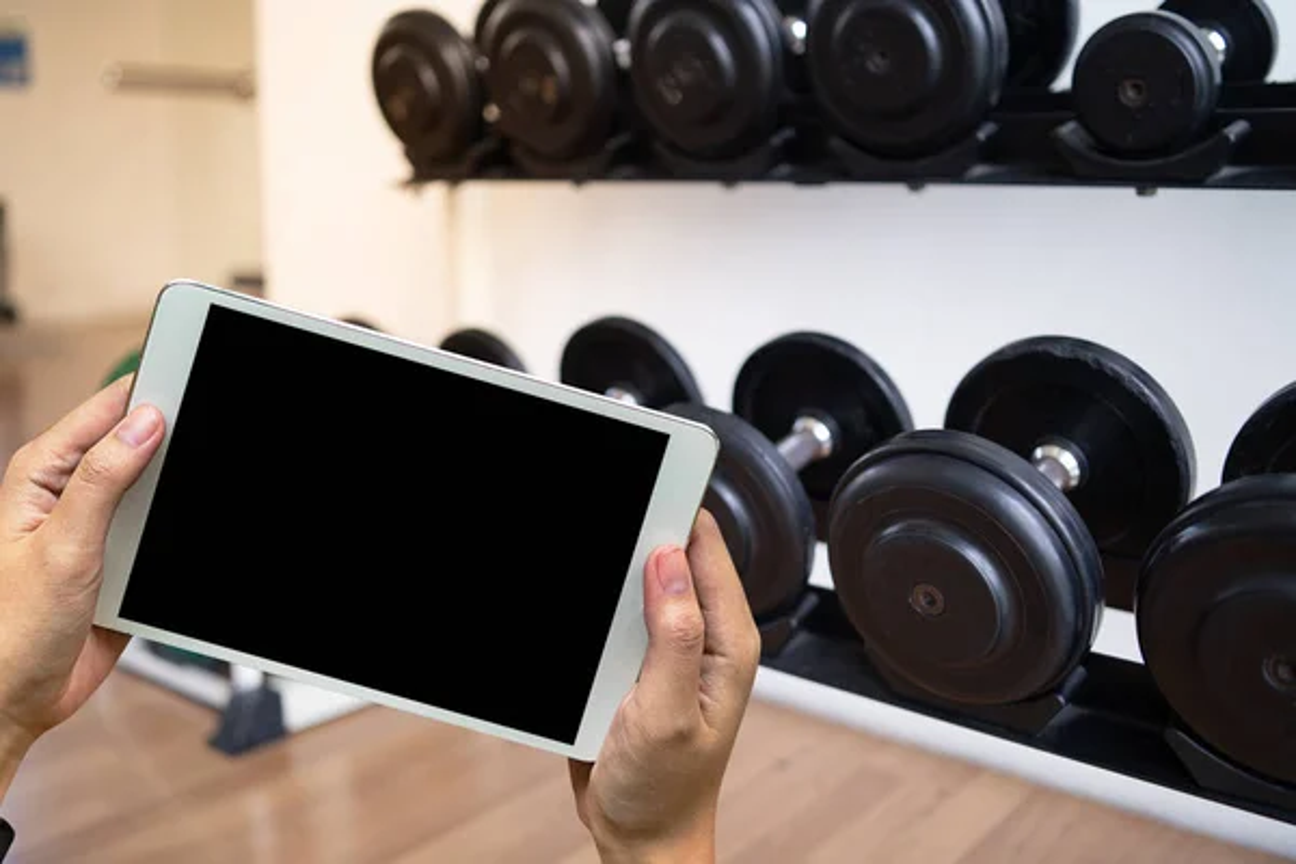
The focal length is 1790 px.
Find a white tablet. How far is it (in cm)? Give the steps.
Location: (398, 519)
Opposite edges: (156, 459), (640, 588)
Size in pixels = √((640 - 156)² + (588 - 459)²) = 501 px
Physical size ≈ 20.4 cm
Distance from the camera = focal length · physical size / size in pixels = 1790 · 20.4 / 501 = 72.9 cm
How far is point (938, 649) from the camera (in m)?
1.022
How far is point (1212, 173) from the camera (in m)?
1.032
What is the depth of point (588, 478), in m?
0.713
